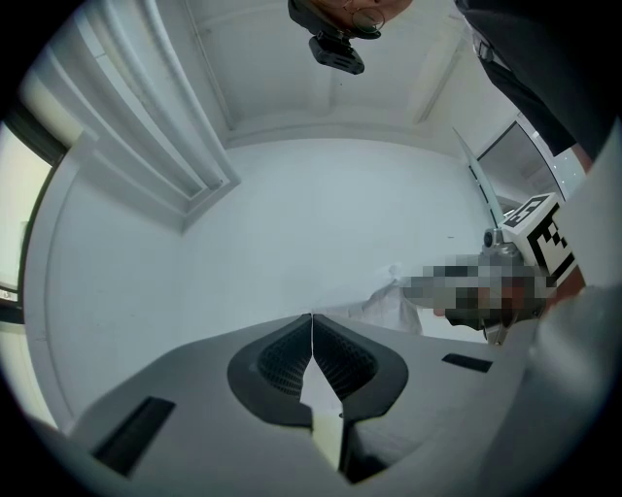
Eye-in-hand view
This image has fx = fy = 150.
[request] Give me the depth of pixel x=180, y=274. [inches] Round it.
[reply] 38
[request] Give me the depth of pixel x=324, y=279. [inches] Round it.
[reply] 38
[request] Give me the depth of pixel x=330, y=189. [inches] Round it.
[reply] 44
[request] Give me the depth of pixel x=310, y=269. [inches] Round it.
[reply] 38
[request] Give me the depth of pixel x=274, y=176. [inches] Round it.
[reply] 46
[request] Give me the depth of pixel x=217, y=185. [inches] Round it.
[reply] 46
[request] From this vantage point, how far off is pixel x=316, y=182 in inches? Round it.
[reply] 45
[request] How far is pixel x=324, y=279 to pixel x=217, y=185 in inches? Round it.
[reply] 50
